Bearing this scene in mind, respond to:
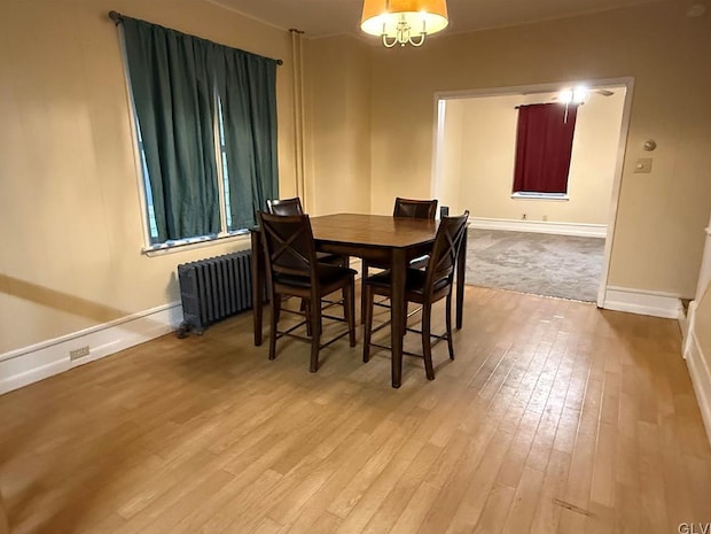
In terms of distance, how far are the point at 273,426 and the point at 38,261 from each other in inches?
69.2

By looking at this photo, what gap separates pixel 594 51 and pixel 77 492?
4.63 m

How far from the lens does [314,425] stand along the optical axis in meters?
2.18

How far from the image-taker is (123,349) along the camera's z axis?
10.1 ft

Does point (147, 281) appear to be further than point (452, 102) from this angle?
No

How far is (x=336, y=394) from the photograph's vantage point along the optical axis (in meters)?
2.48

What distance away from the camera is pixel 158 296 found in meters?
3.30

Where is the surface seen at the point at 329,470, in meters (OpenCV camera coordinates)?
(-0.11, 0.89, 1.86)

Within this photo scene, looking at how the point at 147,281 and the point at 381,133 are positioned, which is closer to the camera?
the point at 147,281

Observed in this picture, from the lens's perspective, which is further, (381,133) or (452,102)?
(452,102)

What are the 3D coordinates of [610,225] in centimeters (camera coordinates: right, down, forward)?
(229, -37, 383)

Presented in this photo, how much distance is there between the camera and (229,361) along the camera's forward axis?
2.88 meters

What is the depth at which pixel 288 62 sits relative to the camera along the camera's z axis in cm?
424

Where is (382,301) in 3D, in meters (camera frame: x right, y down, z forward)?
(0.26, 0.33, 4.10)

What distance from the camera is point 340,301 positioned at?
3.68 m

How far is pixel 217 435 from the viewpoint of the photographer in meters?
2.09

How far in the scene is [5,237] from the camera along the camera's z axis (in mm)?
2410

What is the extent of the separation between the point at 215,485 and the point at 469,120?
7959mm

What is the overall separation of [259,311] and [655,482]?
7.84 feet

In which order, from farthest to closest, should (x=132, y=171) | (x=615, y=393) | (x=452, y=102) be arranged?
(x=452, y=102), (x=132, y=171), (x=615, y=393)

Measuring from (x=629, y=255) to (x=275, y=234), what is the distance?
10.3 feet

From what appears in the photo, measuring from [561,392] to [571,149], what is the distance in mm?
6257

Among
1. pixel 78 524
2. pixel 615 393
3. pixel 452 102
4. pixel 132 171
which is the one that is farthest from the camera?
pixel 452 102
